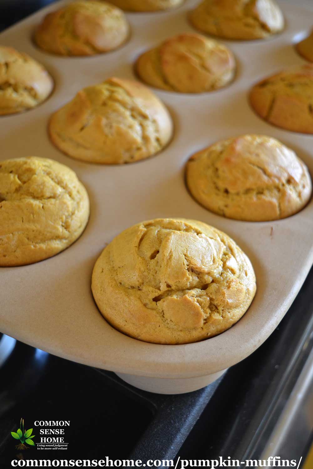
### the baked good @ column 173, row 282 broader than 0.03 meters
Yes.

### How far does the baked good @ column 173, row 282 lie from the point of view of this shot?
Approx. 0.275 meters.

